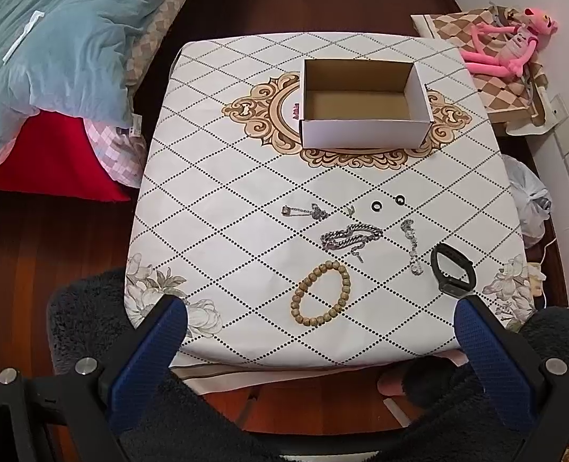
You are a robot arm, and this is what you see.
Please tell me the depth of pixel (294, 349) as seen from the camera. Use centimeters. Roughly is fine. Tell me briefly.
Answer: Pixel (294, 349) is at a depth of 38 cm.
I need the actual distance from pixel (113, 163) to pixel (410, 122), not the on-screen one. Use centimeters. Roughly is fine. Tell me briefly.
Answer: The distance separating pixel (113, 163) and pixel (410, 122) is roughly 57 cm.
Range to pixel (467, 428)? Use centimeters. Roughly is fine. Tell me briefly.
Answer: Pixel (467, 428) lies at roughly 28 cm from the camera.
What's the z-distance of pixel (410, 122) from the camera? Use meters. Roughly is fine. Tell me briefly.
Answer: The depth of pixel (410, 122) is 0.39 m.
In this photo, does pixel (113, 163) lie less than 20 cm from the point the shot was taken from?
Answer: No.
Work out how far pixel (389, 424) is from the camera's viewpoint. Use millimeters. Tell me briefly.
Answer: Along the camera's viewing axis, pixel (389, 424) is 711 mm out.
